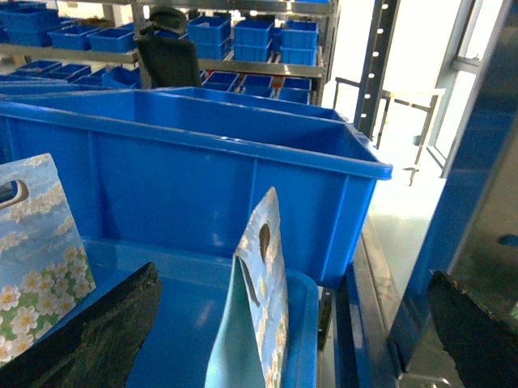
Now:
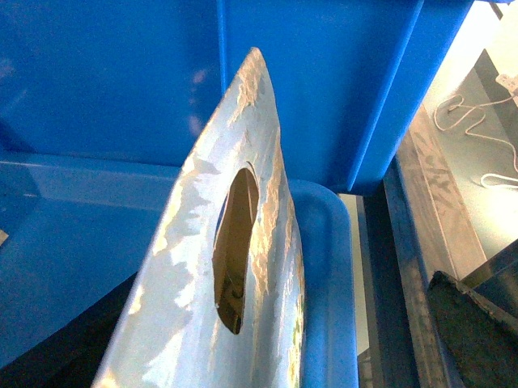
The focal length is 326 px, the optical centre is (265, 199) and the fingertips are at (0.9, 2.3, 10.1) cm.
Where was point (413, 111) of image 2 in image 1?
[355, 235]
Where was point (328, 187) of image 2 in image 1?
[307, 275]
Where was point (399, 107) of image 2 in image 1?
[346, 232]
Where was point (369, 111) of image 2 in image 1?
[328, 232]
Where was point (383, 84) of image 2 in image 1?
[335, 216]
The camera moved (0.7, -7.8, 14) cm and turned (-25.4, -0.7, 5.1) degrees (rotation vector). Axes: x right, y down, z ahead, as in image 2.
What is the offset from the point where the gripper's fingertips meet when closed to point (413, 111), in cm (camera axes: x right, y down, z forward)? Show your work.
In image 1: (355, 235)
Lens distortion: small
Without the rotation = (355, 235) rotated by (25.4, 0.7, -5.1) degrees = (361, 77)
Shift in x = 361 - 413 = -52 px
Pixels from centre = 361 - 265 = 96 px
Depth = (focal length * move right - pixels from centre * move ahead) / shift = (326 * 0.7 - 96 * 14) / (-52) = (228.2 - 1344) / (-52) = -1115.8 / (-52) = 21.5 cm
Right of the camera = (x - centre x) * depth / focal length = (413 - 265) * 21.5 / 326 = 9.8 cm
Down from the camera = (y - centre y) * depth / focal length = (111 - 199) * 21.5 / 326 = -5.8 cm
From the fingertips = (right, down, depth) - fingertips = (9.8, -5.8, 21.5) - (0.9, 2.3, 10.1) = (8.9, -8.1, 11.4) cm
Between the fingers? no
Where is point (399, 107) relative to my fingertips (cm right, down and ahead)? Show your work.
In image 1: (346, 232)
Lens distortion: small
Without the rotation = (346, 232) rotated by (25.4, 0.7, -5.1) degrees = (351, 75)
Shift in x = 351 - 399 = -48 px
Pixels from centre = 351 - 265 = 86 px
Depth = (focal length * move right - pixels from centre * move ahead) / shift = (326 * 0.7 - 86 * 14) / (-48) = (228.2 - 1204) / (-48) = -975.8 / (-48) = 20.3 cm
Right of the camera = (x - centre x) * depth / focal length = (399 - 265) * 20.3 / 326 = 8.3 cm
Down from the camera = (y - centre y) * depth / focal length = (107 - 199) * 20.3 / 326 = -5.7 cm
From the fingertips = (right, down, depth) - fingertips = (8.3, -5.7, 20.3) - (0.9, 2.3, 10.1) = (7.4, -8.0, 10.2) cm
Between the fingers? no
